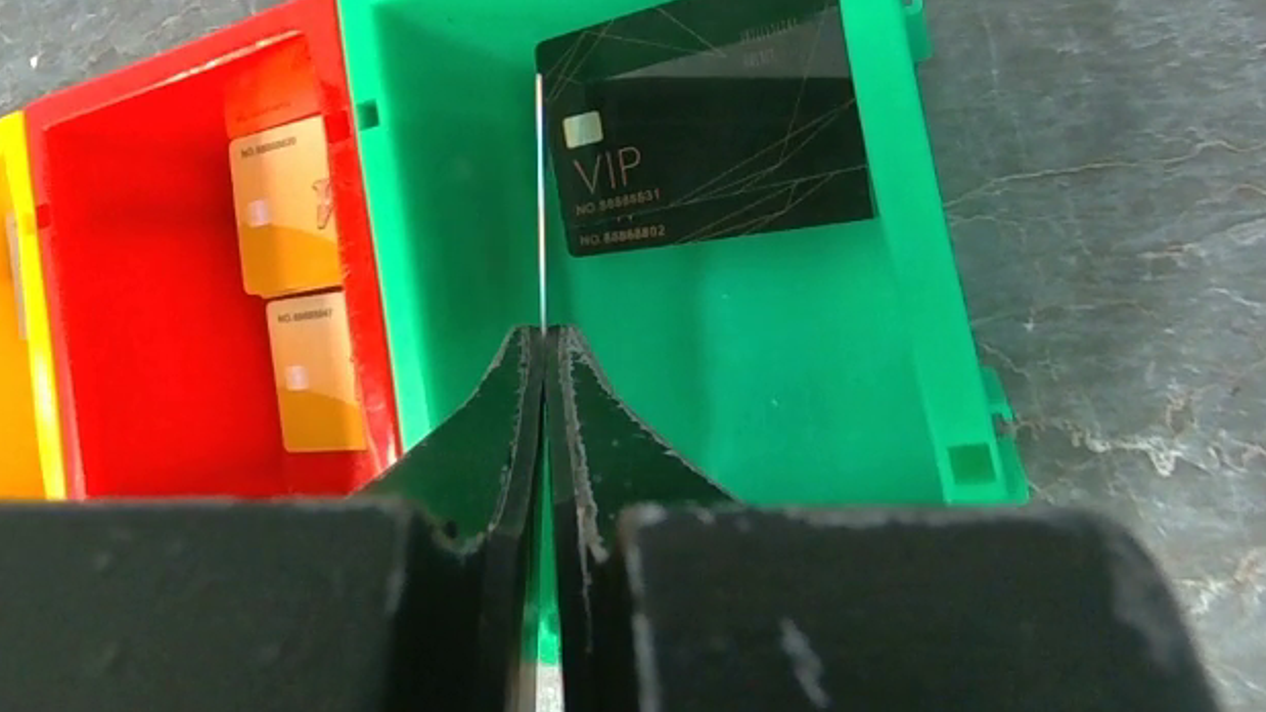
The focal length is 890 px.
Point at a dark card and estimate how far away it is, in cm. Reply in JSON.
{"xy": [706, 140], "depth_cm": 23.1}
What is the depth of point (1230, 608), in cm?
20.0
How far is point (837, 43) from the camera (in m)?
0.215
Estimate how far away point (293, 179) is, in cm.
29.3
